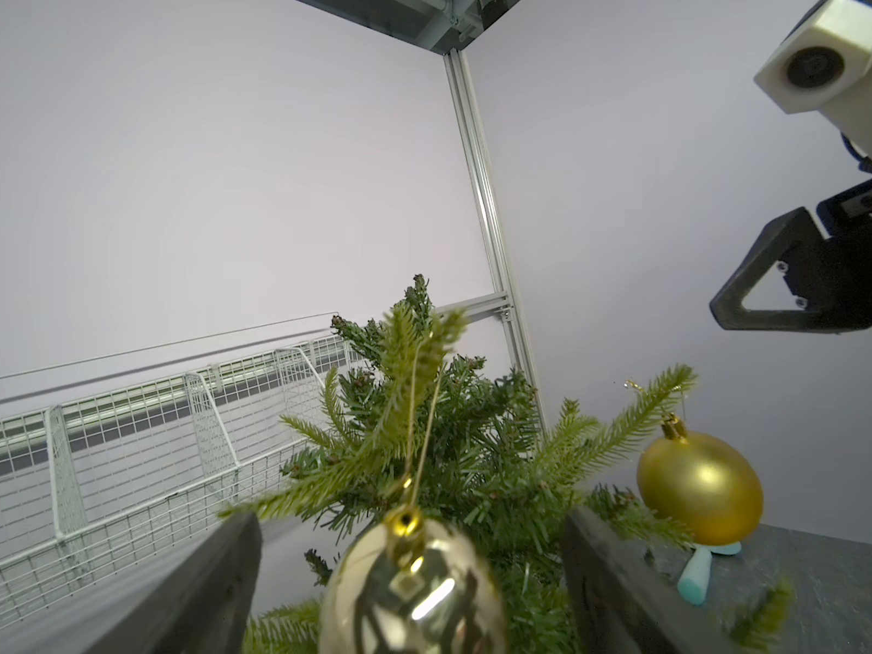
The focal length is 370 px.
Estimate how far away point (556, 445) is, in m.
0.24
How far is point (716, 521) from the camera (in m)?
0.19
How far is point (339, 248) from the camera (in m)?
0.60
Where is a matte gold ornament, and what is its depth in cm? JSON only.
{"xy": [697, 480], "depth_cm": 19.7}
